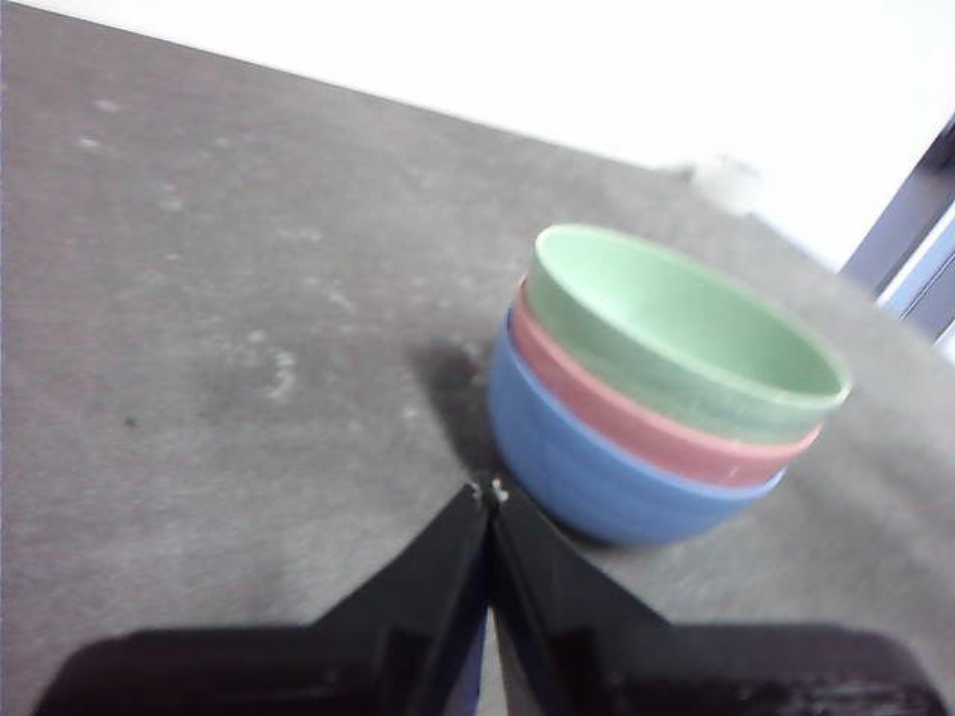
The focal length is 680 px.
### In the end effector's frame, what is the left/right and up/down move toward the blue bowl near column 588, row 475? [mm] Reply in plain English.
The sideways and vertical offset from the gripper's axis to the blue bowl near column 588, row 475 is 41 millimeters to the right and 70 millimeters down.

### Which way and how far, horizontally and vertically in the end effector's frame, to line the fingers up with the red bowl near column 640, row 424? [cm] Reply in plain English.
The in-plane displacement from the gripper axis to the red bowl near column 640, row 424 amounts to 5.6 centimeters to the right and 3.9 centimeters down.

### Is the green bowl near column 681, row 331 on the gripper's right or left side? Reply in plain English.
In this image, the green bowl near column 681, row 331 sits on the gripper's right.

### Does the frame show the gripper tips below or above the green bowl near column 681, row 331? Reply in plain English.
The gripper tips appear below the green bowl near column 681, row 331 in the frame.

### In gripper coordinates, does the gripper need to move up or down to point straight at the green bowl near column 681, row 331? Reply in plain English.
In the gripper's own frame, the vertical direction toward the green bowl near column 681, row 331 is down.

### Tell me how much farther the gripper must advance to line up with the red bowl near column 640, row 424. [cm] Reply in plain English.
The axial distance from the jaws to the red bowl near column 640, row 424 is 11.1 centimeters.

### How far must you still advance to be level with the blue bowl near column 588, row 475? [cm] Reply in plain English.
The along-axis distance from the fingertips to the blue bowl near column 588, row 475 works out to 12.8 centimeters.

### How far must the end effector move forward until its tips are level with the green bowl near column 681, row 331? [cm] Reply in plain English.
The along-axis distance from the fingertips to the green bowl near column 681, row 331 works out to 24.5 centimeters.

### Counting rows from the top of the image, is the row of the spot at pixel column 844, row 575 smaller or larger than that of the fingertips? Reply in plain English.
The row number is larger for the spot at pixel column 844, row 575.

